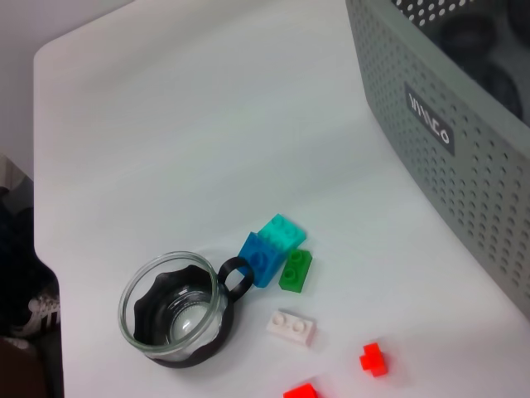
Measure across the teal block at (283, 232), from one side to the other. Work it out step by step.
Real size ≈ 2.4 cm
Opposite edges: (274, 246), (291, 222)
Size in pixels = sqrt((291 - 274)^2 + (246 - 222)^2) = 29 px
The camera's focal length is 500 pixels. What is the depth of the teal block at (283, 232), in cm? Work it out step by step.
Distance from the camera = focal length * real size / size in pixels = 500 * 2.4 / 29 = 41.4 cm
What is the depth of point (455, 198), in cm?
31.3
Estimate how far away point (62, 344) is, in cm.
41.4
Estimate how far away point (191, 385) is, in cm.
35.6
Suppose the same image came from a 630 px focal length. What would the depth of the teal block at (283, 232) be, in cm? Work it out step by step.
Distance from the camera = focal length * real size / size in pixels = 630 * 2.4 / 29 = 52.1 cm
